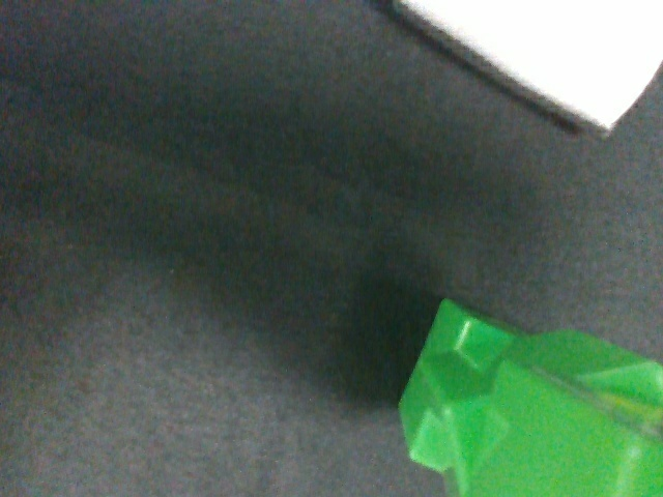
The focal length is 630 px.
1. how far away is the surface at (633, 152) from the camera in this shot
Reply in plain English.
The surface at (633, 152) lies at roughly 159 mm from the camera.
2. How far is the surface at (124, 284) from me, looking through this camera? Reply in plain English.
Measured from the camera, the surface at (124, 284) is 164 mm away.
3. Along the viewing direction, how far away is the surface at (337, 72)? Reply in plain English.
Seen from the camera, the surface at (337, 72) lies at a depth of 161 mm.
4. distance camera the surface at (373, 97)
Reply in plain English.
The surface at (373, 97) lies at roughly 161 mm from the camera.
